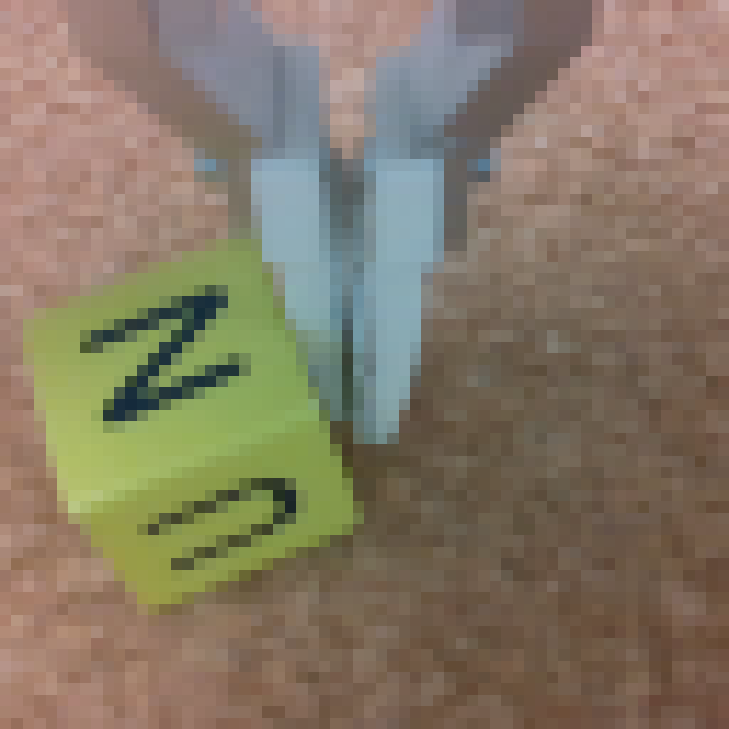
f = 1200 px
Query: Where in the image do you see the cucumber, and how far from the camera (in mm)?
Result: Not in the image
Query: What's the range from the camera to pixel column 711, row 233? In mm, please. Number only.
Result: 195
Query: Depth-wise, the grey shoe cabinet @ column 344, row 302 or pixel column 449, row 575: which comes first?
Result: Not in frame
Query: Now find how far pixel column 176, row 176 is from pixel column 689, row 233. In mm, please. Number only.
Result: 92
